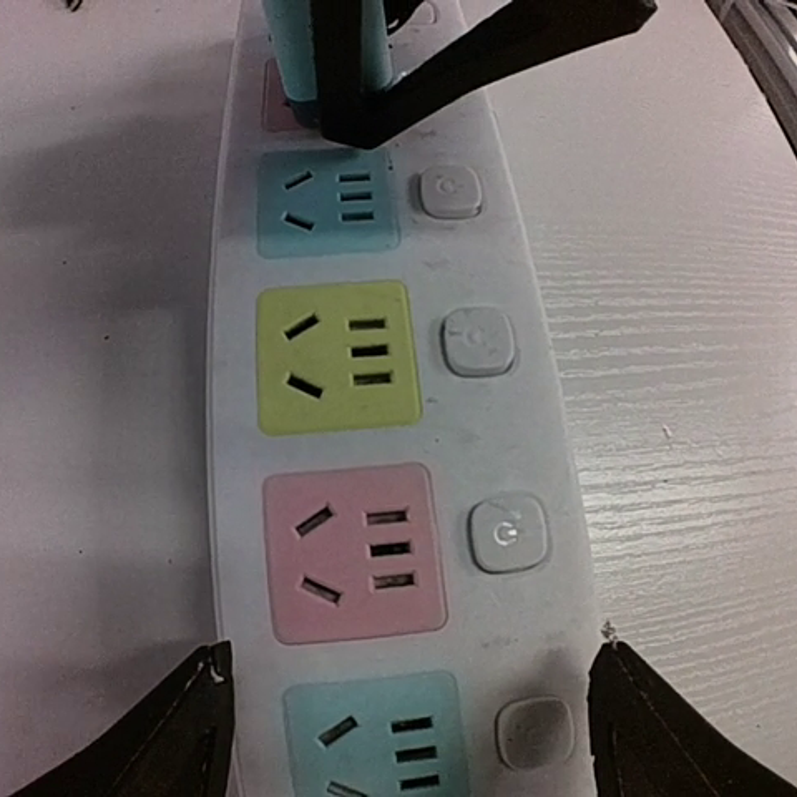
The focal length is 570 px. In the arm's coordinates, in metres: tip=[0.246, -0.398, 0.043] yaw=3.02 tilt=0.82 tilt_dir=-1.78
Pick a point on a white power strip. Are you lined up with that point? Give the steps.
White power strip: at (405, 610)
Going straight down, the gripper lands at: (410, 678)
Gap right in the picture ~ -0.001 m
Gap up in the picture ~ 0.014 m
Picture right, in the arm's axes = (cos(yaw), sin(yaw)) = (cos(3.02), sin(3.02)) = (-0.993, 0.121)
Picture up, in the arm's axes = (-sin(yaw), cos(yaw)) = (-0.121, -0.993)
Move = gap right * picture right + gap up * picture up = -0.001 * (-0.993, 0.121) + 0.014 * (-0.121, -0.993) = (-0.001, -0.014) m
Goal = tip + move = (0.246, -0.398) + (-0.001, -0.014) = (0.245, -0.412) m
Length of the move = sqrt((-0.001)**2 + (-0.014)**2) = 0.014 m
Lined up (within 0.02 m)? 0.014 < 0.02, so yes
